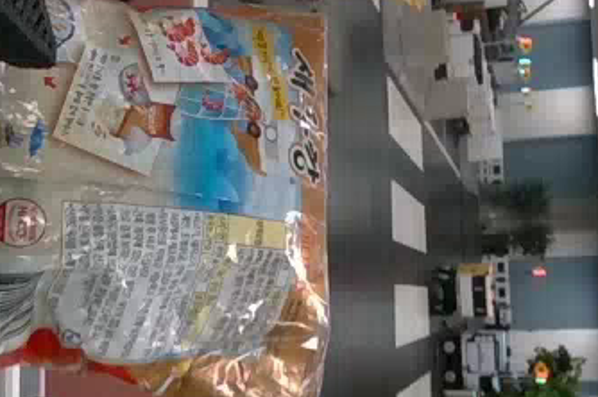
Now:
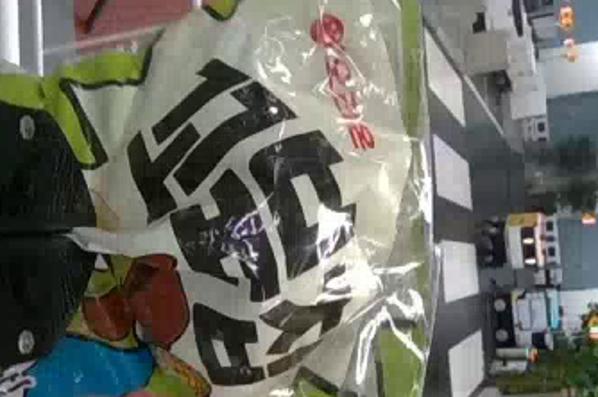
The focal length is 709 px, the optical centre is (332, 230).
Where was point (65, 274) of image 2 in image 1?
out of view
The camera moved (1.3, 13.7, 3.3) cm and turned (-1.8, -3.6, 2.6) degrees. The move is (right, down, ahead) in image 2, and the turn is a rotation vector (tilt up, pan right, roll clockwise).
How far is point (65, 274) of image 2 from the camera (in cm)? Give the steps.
Same point in image 1: out of view, so can't triangulate
Estimated depth ~ 14.8 cm
